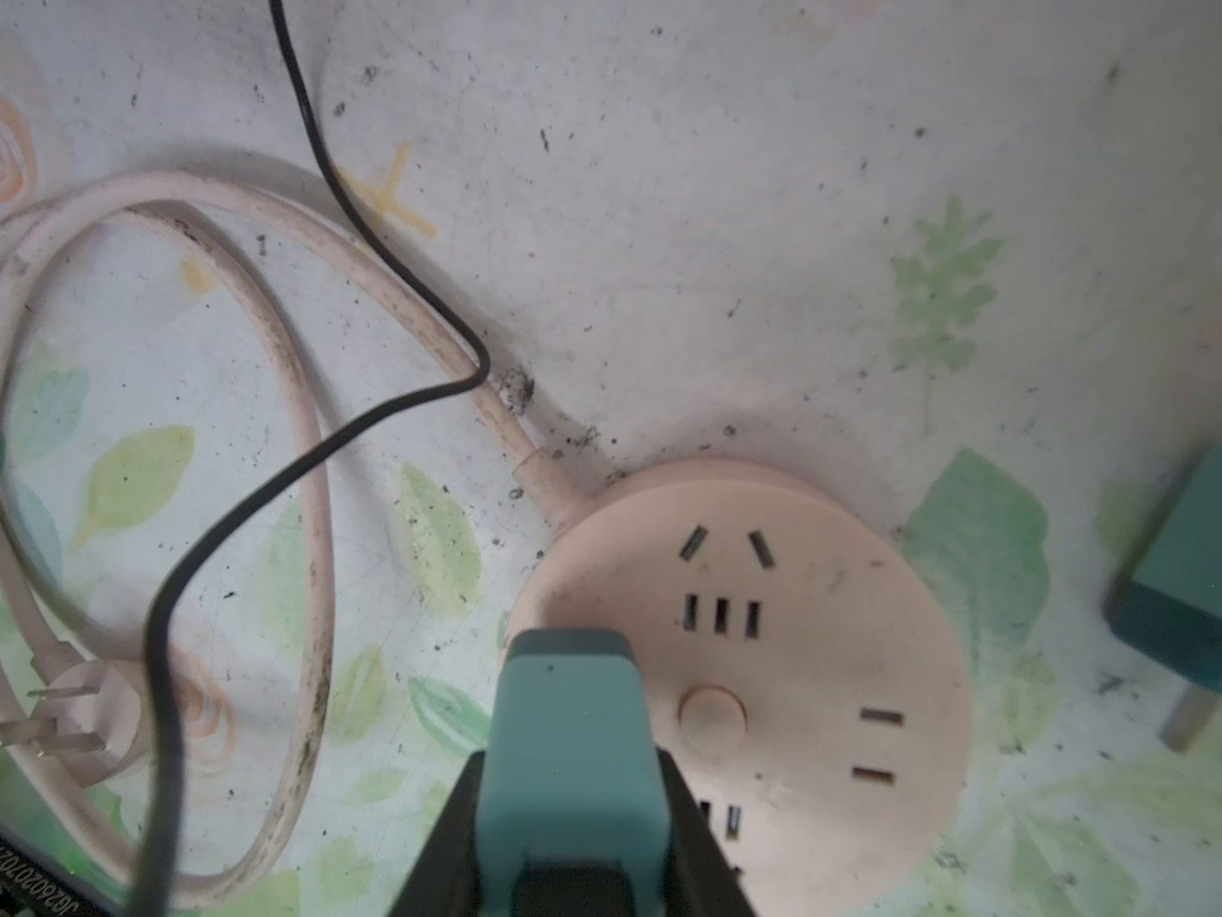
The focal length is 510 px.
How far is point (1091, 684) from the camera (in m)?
0.122
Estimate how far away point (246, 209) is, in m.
0.142
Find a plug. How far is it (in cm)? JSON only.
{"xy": [88, 724], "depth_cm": 16.2}
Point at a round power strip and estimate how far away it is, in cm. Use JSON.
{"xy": [780, 622], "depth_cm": 10.3}
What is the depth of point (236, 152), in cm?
14.4
